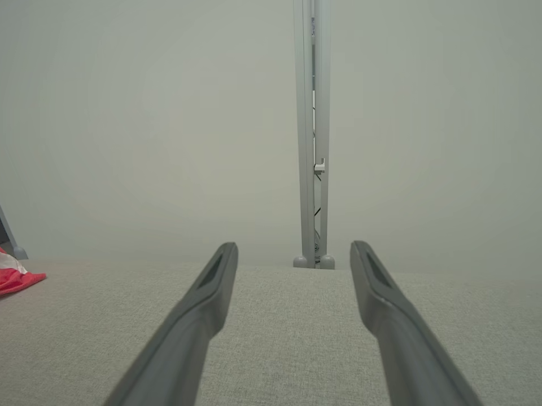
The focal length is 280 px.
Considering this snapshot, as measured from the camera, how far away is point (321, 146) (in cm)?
65.6

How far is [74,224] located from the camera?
869mm

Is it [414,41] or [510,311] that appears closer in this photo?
[510,311]

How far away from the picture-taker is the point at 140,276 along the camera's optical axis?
45.6cm

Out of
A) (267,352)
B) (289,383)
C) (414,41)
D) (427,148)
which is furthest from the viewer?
(427,148)

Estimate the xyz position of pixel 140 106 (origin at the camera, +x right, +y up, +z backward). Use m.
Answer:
(-0.314, 0.233, -0.713)

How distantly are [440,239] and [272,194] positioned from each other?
1.406ft

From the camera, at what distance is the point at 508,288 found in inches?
14.09

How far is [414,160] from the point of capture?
613 mm

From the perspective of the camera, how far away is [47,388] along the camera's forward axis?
0.248 m

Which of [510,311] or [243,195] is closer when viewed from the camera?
[510,311]

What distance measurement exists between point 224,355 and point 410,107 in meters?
0.585

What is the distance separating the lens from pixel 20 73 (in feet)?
2.474

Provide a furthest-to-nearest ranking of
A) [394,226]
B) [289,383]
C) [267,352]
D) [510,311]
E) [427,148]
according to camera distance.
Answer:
[394,226], [427,148], [510,311], [267,352], [289,383]

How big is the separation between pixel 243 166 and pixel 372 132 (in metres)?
0.312

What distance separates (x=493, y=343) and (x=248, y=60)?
649 mm

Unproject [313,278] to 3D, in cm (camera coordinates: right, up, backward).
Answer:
(6.5, -11.5, -41.4)

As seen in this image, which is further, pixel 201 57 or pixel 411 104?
pixel 201 57

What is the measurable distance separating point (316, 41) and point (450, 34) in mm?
261

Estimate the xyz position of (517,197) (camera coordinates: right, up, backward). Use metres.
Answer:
(0.551, 0.014, -0.579)

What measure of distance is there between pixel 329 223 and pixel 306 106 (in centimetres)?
28.5

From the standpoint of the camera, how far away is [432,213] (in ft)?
2.085

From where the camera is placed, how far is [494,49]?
20.44 inches
